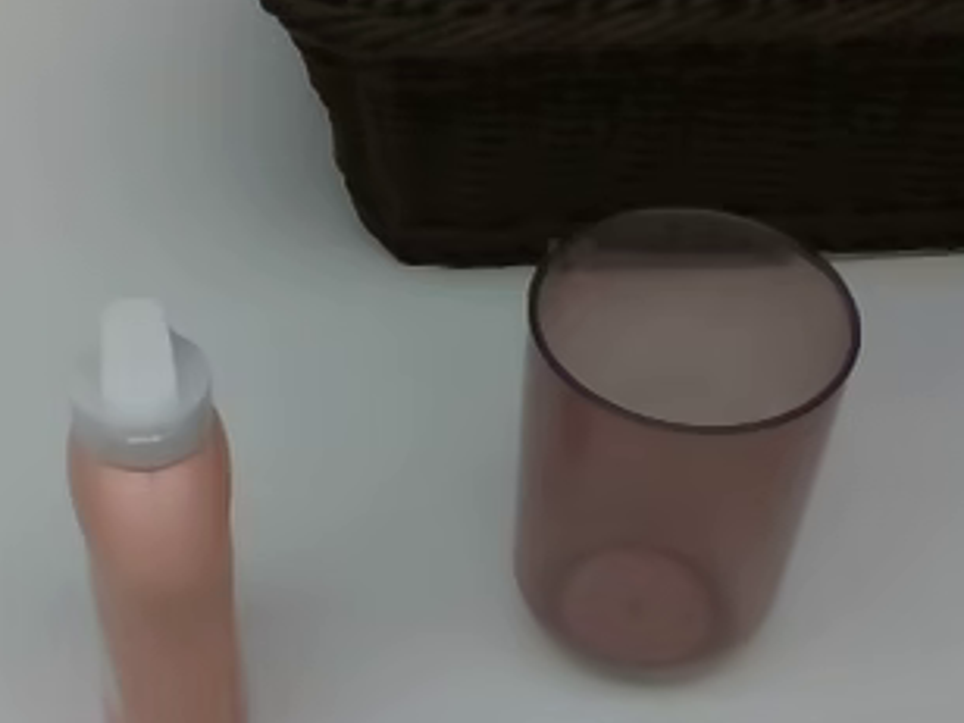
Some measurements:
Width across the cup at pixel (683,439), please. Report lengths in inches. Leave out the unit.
2.6
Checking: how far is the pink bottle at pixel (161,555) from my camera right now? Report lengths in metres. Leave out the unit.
0.380
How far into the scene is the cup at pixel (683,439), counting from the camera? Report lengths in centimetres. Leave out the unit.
38.2
